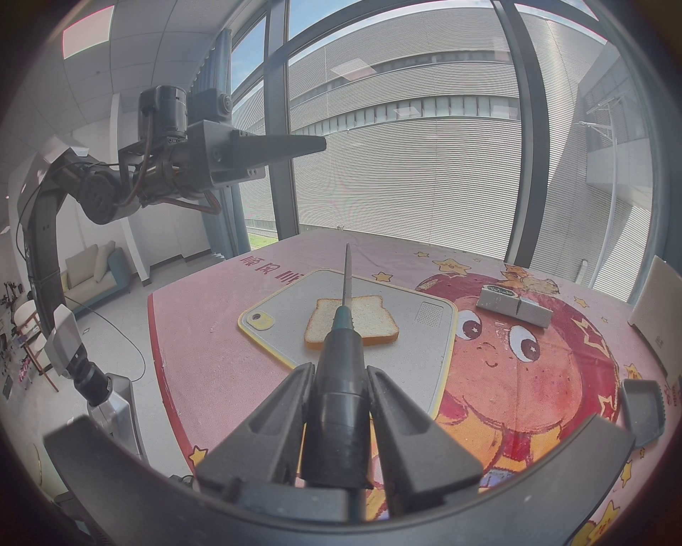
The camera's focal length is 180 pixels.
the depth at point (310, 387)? Approximately 71 millimetres.
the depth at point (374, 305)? Approximately 229 millimetres.
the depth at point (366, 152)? Approximately 867 millimetres.
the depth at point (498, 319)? Approximately 202 millimetres.
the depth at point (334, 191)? Approximately 1105 millimetres.
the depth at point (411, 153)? Approximately 733 millimetres.
